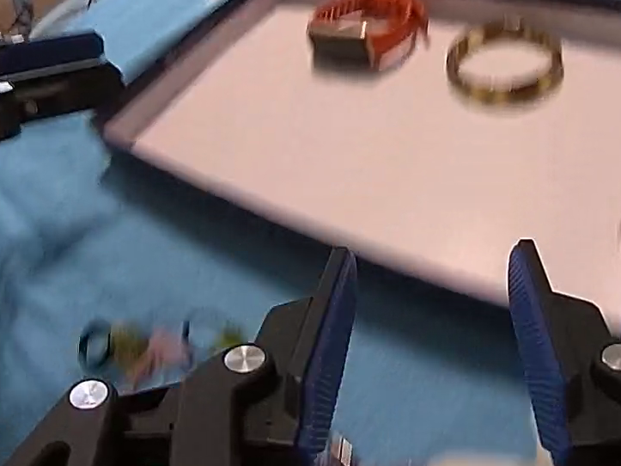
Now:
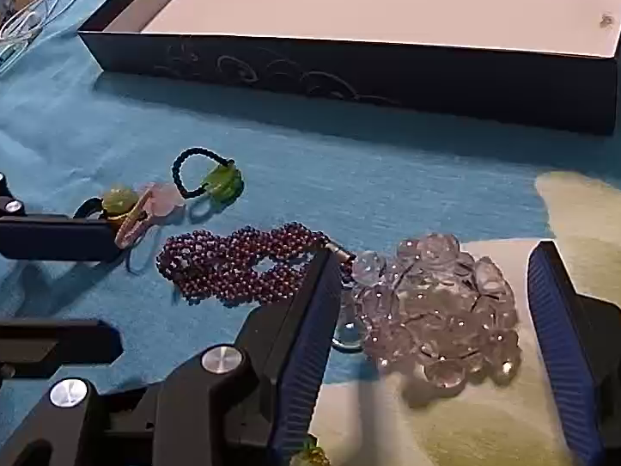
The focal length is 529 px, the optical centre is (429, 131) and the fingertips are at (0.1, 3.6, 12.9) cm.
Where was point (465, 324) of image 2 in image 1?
out of view
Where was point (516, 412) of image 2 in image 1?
out of view
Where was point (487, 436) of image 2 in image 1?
out of view
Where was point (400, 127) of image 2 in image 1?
[407, 324]
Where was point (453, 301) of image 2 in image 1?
out of view
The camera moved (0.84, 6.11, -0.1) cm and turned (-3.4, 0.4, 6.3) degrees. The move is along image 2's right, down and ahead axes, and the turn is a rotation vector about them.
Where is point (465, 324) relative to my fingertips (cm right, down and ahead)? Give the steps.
Same point in image 1: out of view, so can't triangulate
Estimated depth ≈ 12.5 cm
Right of the camera ≈ 0.9 cm
Down from the camera ≈ 4.8 cm
Offset = (right, down, depth) − fingertips = (0.9, 4.8, 12.5) − (0.1, 3.6, 12.9) = (0.8, 1.2, -0.4) cm
Is that point where the fingertips would close? yes
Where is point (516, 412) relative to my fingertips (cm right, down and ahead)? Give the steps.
Same point in image 1: out of view, so can't triangulate
Estimated depth ≈ 11.3 cm
Right of the camera ≈ 2.1 cm
Down from the camera ≈ 6.7 cm
Offset = (right, down, depth) − fingertips = (2.1, 6.7, 11.3) − (0.1, 3.6, 12.9) = (2.0, 3.1, -1.6) cm
Is that point where the fingertips would close? no
